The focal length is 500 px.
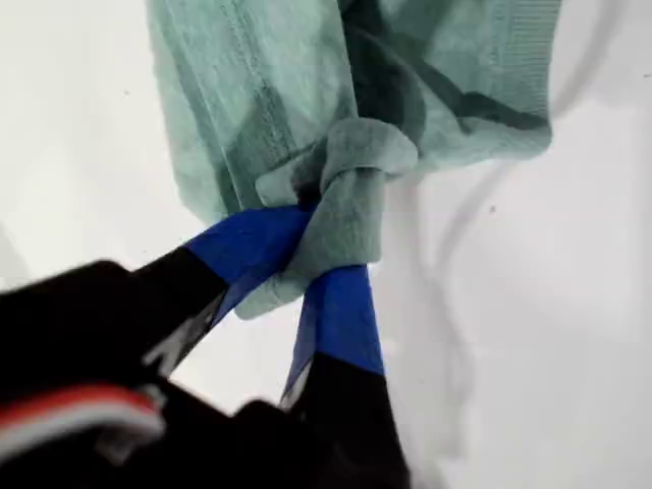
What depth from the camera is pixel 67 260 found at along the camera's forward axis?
30.6 cm

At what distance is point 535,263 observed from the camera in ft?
0.689

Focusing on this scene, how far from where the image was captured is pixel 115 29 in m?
0.220

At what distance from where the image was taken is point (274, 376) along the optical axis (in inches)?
11.50
